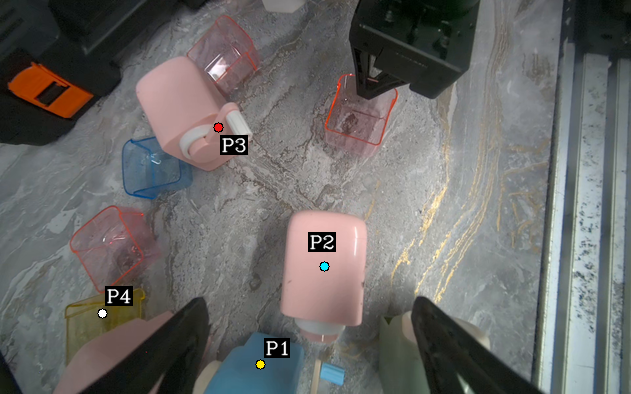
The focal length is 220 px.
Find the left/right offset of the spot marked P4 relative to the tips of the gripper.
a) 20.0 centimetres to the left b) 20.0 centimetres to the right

a

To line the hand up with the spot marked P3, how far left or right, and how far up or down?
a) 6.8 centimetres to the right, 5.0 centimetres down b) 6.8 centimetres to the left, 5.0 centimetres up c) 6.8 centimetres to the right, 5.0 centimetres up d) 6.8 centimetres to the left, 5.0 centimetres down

b

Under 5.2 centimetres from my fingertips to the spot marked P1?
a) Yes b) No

b

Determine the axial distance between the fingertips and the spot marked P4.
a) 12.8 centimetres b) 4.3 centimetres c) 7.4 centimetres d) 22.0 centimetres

c

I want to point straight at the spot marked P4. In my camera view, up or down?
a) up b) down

b

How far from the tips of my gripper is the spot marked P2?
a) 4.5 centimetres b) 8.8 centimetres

a

